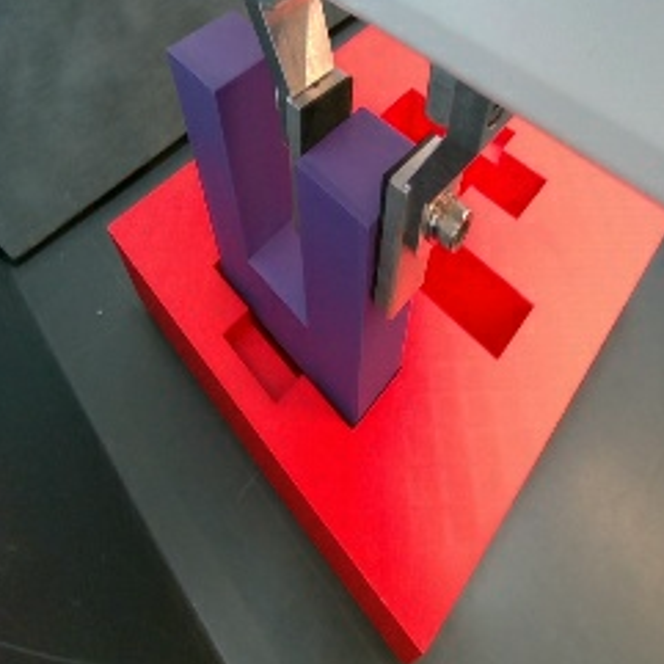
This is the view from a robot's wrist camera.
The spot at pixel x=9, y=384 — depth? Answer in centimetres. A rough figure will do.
21 centimetres.
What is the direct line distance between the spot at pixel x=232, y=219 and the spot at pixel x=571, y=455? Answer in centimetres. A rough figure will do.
20 centimetres.
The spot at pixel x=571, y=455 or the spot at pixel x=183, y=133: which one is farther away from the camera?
The spot at pixel x=183, y=133.
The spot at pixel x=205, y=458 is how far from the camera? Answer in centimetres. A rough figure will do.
24 centimetres.
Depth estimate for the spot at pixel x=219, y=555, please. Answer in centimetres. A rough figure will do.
22 centimetres.
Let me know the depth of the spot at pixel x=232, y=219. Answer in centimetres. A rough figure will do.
19 centimetres.
